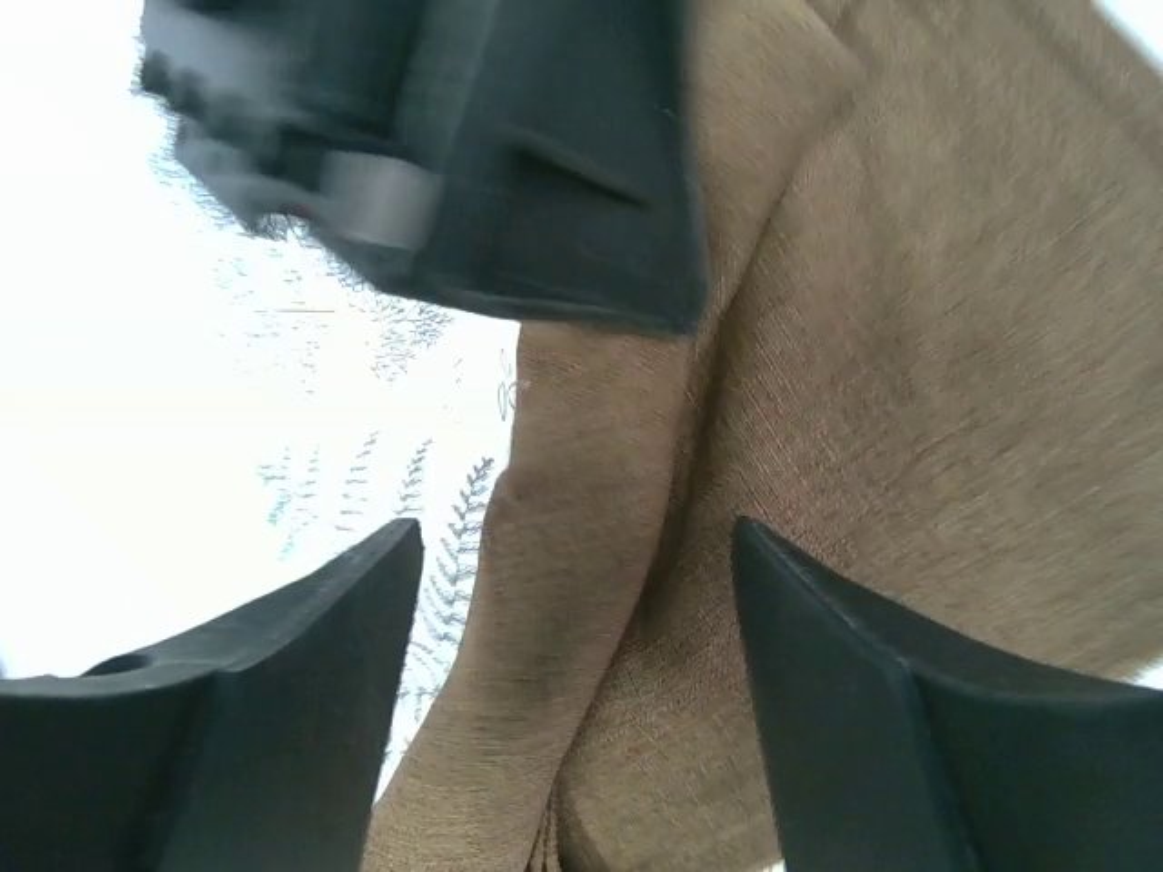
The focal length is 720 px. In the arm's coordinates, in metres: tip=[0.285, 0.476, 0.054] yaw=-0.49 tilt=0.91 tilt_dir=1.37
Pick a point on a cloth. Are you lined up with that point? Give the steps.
Cloth: at (918, 380)
Spot straight below the gripper: (591, 529)
Offset right in the image: about 0.068 m
Offset up in the image: about 0.033 m
Image right, in the arm's axes = (cos(yaw), sin(yaw)) = (cos(-0.49), sin(-0.49)) = (0.882, -0.471)
Image up, in the arm's axes = (-sin(yaw), cos(yaw)) = (0.471, 0.882)
Move = offset right * image right + offset up * image up = 0.068 * (0.882, -0.471) + 0.033 * (0.471, 0.882) = (0.076, -0.003) m
Goal = tip + move = (0.285, 0.476) + (0.076, -0.003) = (0.361, 0.473) m
Length of the move = sqrt(0.076^2 + (-0.003)^2) = 0.076 m
Lined up (within 0.02 m)? 0.076 >= 0.02, so no
